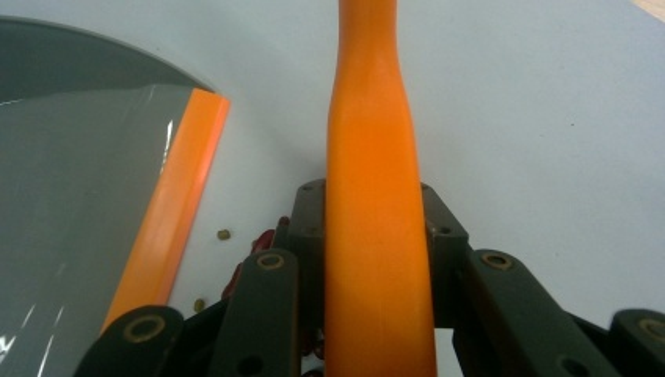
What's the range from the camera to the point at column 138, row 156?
150 millimetres
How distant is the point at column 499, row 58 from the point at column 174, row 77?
165 millimetres
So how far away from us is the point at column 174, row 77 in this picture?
160 millimetres
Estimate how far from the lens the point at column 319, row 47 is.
175 millimetres
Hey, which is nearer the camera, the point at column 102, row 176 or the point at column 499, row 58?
The point at column 102, row 176
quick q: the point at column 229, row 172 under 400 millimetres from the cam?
Yes
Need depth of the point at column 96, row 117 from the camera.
155 millimetres
